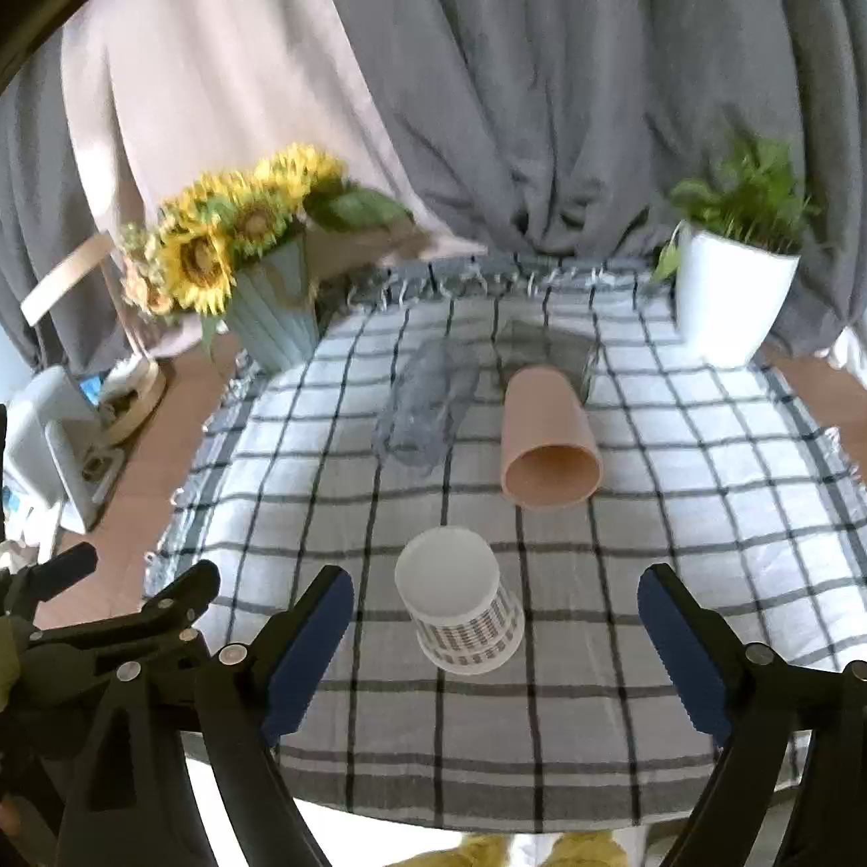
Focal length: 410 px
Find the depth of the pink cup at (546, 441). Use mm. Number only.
269

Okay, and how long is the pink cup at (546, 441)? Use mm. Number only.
116

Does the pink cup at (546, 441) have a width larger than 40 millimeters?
yep

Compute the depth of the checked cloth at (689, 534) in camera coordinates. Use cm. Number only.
29.1

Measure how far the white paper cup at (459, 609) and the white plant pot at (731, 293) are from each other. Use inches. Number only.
15.2

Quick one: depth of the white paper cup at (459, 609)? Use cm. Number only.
18.4

